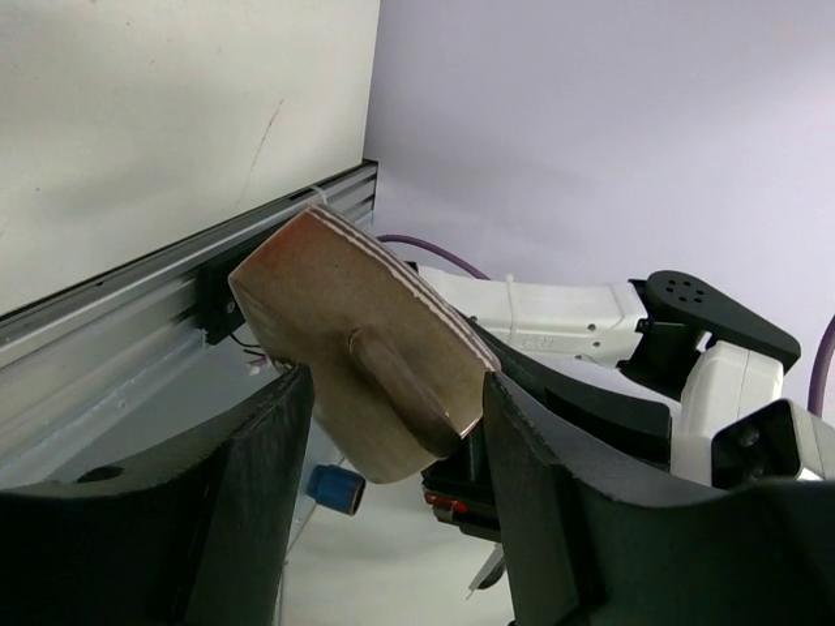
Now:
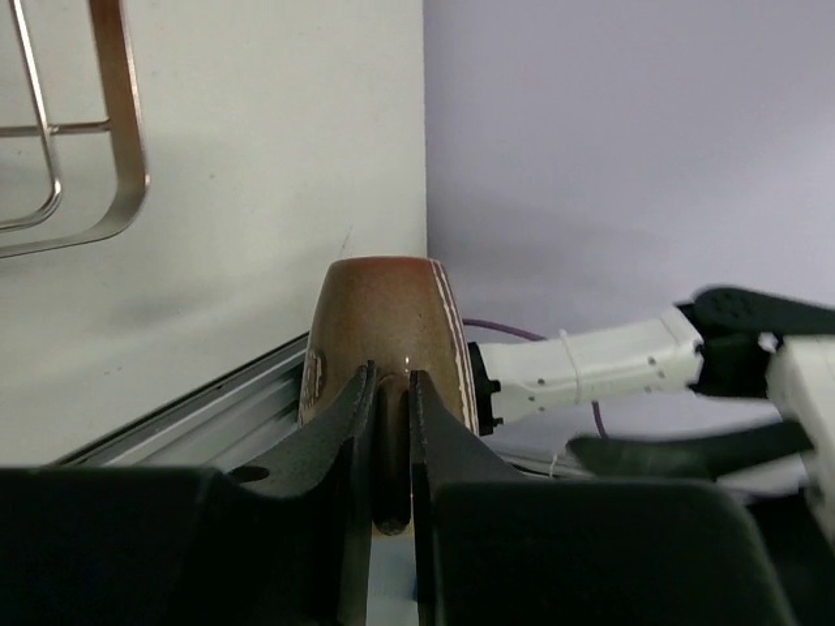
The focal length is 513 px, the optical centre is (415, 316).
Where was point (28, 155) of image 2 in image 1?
out of view
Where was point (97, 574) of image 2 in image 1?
on the gripper
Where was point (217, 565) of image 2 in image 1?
on the gripper
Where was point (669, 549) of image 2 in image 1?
on the gripper
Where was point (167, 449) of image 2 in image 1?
[24, 360]
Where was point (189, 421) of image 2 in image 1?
[55, 328]
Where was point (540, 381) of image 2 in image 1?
[473, 318]
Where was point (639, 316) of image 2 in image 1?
[572, 248]
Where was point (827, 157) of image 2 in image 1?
[789, 117]
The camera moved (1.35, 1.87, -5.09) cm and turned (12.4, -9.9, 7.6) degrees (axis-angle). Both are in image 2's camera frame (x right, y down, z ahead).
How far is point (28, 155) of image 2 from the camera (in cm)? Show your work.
Same point in image 1: out of view, so can't triangulate
Depth by eye ≈ 23.4 cm
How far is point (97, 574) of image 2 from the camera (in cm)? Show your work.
Same point in image 1: it moves with the camera, so can't triangulate
Depth by eye ≈ 3.0 cm
